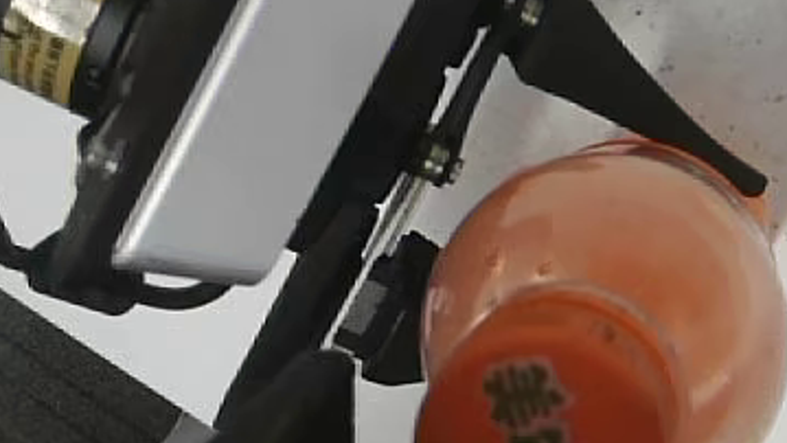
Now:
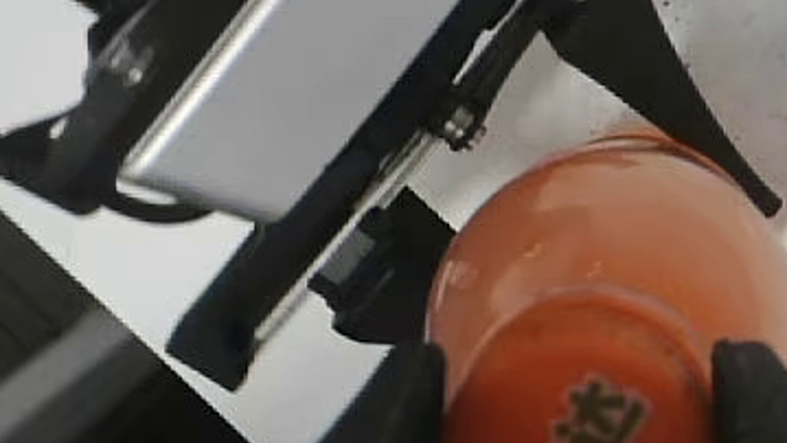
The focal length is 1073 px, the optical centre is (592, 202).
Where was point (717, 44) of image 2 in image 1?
[696, 43]
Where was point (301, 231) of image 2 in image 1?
[314, 289]
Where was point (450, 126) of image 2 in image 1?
[428, 164]
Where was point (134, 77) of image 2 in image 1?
[110, 169]
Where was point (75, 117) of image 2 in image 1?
[73, 215]
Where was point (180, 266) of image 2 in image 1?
[231, 349]
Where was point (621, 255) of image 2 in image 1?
[574, 247]
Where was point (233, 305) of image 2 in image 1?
[267, 371]
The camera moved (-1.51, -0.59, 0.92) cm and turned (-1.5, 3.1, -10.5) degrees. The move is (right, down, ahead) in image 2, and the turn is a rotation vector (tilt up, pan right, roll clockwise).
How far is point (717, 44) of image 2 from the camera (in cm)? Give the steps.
In image 1: (696, 43)
Lens distortion: small
Corrected for the turn = (696, 43) rotated by (1.5, -3.1, 10.5) degrees = (668, 31)
Disparity in x = 668 - 717 = -49 px
Pixels from centre = 668 - 592 = 76 px
Depth = (focal length * move right - pixels from centre * move ahead) / disparity = (1073 * (-1.51) - 76 * 0.92) / (-49) = (-1620.23 - 69.92) / (-49) = -1690.15 / (-49) = 34.5 cm
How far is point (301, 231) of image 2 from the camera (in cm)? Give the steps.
In image 1: (314, 289)
Lens distortion: small
Corrected for the turn = (314, 289) rotated by (1.5, -3.1, 10.5) degrees = (243, 204)
Disparity in x = 243 - 301 = -58 px
Pixels from centre = 243 - 592 = -349 px
Depth = (focal length * move right - pixels from centre * move ahead) / disparity = (1073 * (-1.51) - (-349) * 0.92) / (-58) = (-1620.23 - (-321.08)) / (-58) = -1299.15 / (-58) = 22.4 cm
